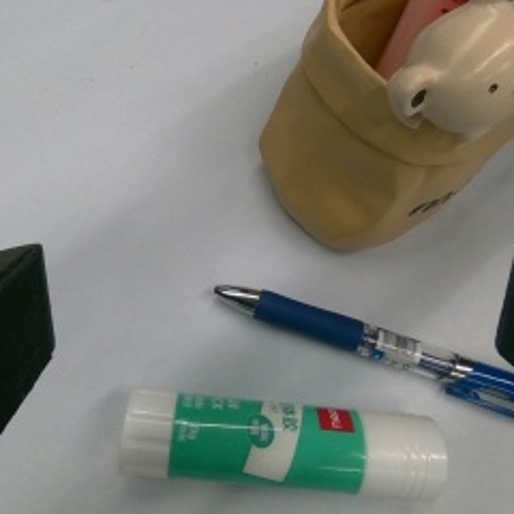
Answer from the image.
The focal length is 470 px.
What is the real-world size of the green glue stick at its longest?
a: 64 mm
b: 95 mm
b
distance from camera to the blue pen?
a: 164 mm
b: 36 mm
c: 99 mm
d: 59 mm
a
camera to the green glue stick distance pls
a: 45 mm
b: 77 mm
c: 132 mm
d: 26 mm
c
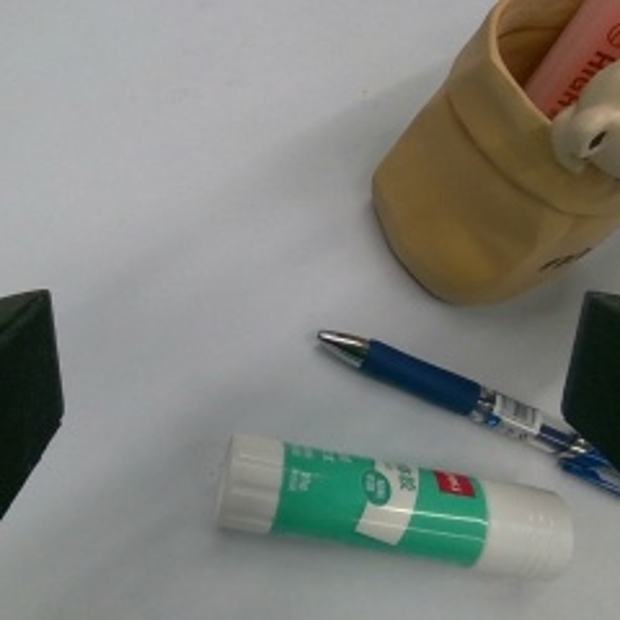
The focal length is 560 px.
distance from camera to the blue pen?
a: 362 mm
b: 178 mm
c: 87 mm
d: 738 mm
b
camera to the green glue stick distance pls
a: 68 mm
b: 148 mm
b
